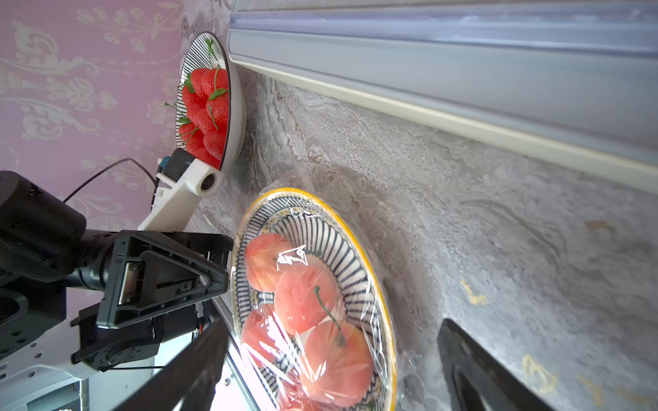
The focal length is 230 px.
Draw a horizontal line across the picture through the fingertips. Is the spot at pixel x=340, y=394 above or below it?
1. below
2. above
1
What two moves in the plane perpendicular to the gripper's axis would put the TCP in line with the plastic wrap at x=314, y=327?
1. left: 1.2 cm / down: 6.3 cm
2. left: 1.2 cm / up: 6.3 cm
1
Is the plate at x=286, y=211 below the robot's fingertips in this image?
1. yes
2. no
2
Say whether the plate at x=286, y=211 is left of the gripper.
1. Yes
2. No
1
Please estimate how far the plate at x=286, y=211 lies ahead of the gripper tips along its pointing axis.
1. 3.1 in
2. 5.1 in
2
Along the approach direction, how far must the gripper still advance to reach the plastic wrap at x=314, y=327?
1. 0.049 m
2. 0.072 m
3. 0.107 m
1
